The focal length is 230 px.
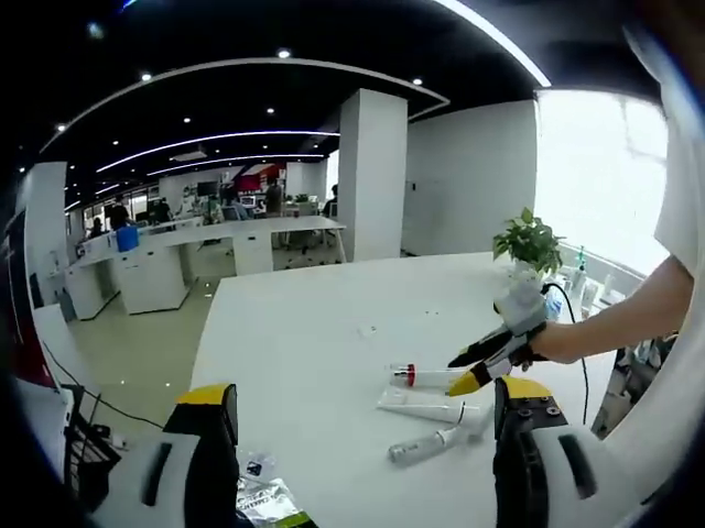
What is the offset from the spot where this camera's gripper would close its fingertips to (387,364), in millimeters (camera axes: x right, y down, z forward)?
(57, 142, 371)

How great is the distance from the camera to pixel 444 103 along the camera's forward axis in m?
2.380

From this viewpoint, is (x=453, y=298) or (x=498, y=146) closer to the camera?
(x=453, y=298)

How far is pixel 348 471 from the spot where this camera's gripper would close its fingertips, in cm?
26.9

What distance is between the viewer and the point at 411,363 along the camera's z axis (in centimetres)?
49.7

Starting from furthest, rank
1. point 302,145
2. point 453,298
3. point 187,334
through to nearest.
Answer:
point 302,145 → point 187,334 → point 453,298

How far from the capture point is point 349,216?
2.852m

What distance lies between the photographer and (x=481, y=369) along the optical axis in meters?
0.276

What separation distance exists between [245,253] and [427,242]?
102.35 inches

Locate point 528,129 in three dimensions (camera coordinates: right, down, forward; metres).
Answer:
(1.800, -1.630, 1.649)

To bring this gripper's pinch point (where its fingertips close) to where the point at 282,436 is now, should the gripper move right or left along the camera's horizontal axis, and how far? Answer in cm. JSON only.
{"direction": "left", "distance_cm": 13.1}

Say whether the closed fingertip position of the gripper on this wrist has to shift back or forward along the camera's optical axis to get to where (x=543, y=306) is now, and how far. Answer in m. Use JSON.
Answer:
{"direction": "forward", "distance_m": 0.115}

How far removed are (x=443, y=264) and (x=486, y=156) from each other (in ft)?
6.701

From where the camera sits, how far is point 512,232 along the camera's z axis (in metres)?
0.957

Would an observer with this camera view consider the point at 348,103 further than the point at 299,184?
No

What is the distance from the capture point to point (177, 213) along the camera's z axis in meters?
4.212

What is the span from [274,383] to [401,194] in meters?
2.829

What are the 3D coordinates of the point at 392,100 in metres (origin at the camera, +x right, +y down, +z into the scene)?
(0.375, -2.239, 2.279)

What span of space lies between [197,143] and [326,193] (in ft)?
11.890

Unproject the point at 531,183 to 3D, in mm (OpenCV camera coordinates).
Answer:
(1791, -1017, 1839)

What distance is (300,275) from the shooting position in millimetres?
1004

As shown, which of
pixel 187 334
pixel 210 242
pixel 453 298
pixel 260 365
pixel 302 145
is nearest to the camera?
pixel 260 365

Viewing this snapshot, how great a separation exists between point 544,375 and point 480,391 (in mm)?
198

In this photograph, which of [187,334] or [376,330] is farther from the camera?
[187,334]

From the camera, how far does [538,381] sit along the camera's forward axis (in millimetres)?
390

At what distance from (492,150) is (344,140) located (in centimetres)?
189.5

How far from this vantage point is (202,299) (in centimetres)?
221.3
